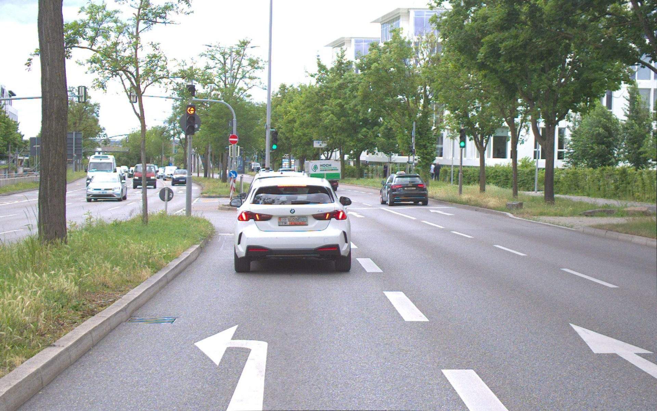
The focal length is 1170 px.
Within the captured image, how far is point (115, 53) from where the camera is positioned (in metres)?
25.0

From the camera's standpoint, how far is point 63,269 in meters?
14.4

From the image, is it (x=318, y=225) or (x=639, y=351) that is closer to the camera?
(x=639, y=351)

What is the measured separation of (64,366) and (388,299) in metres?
6.42

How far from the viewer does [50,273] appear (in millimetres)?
13759

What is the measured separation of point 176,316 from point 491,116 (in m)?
40.5

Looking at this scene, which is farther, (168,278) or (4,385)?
(168,278)

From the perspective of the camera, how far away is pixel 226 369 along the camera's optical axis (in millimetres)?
9225

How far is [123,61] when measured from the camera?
26.1m

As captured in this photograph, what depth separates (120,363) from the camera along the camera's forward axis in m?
9.49

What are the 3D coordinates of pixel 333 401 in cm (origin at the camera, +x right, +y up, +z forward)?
(5, -134, 793)

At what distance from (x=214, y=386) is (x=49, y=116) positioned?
984 cm

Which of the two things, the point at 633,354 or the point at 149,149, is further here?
the point at 149,149

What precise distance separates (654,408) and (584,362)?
6.09 ft

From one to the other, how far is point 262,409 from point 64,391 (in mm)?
1497

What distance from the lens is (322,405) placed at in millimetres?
7760

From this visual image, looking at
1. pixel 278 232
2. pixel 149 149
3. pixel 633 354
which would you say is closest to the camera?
pixel 633 354

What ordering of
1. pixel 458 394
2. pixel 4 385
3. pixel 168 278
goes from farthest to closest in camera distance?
pixel 168 278 → pixel 458 394 → pixel 4 385

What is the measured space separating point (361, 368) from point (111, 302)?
178 inches

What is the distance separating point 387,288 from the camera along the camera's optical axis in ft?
51.1

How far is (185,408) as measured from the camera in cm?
764

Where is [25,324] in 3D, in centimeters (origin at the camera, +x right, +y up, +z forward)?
(-250, -101, 974)

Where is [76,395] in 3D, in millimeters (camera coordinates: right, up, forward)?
(-1736, -1339, 8144)
